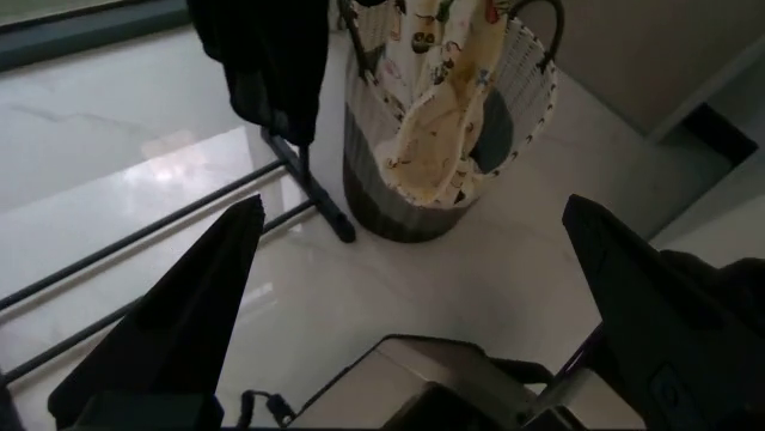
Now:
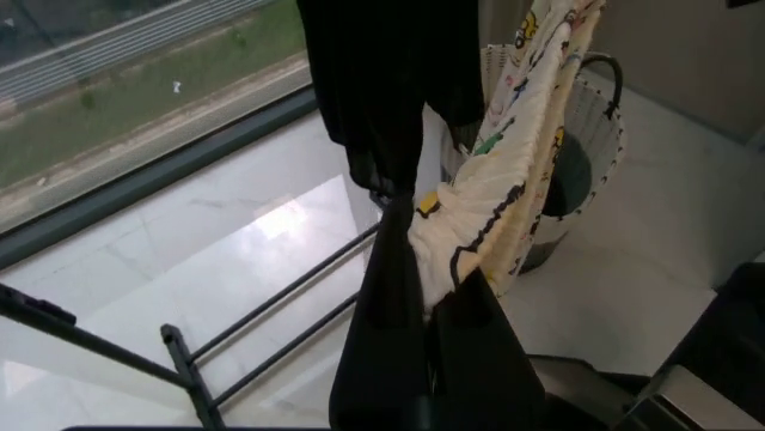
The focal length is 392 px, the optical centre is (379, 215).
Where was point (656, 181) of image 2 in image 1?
[567, 160]
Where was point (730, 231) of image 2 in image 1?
[624, 218]
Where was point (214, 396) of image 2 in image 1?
[6, 370]
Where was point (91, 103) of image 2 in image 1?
out of view
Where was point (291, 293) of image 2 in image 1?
[140, 241]
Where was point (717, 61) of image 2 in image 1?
[638, 48]
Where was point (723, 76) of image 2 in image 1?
[640, 64]
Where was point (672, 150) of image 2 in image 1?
[585, 131]
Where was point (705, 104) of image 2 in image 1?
[619, 91]
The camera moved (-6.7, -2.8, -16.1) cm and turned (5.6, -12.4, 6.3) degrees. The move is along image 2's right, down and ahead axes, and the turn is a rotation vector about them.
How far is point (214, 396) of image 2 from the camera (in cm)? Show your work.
Match in image 1: (6, 370)
Lens distortion: small
With the camera's turn undone = (6, 370) rotated by (-5.6, 12.4, -6.3) degrees = (148, 420)
Disparity in x = 148 - 214 = -66 px
Pixels from centre = 148 - 379 = -231 px
Depth = (focal length * move right - pixels from centre * move ahead) / disparity = (392 * (-6.7) - (-231) * (-16.1)) / (-66) = (-2626.4 - 3719.1) / (-66) = -6345.5 / (-66) = 96.1 cm
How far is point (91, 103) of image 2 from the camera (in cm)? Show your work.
Match in image 1: out of view, so can't triangulate
Depth ≈ 109.3 cm
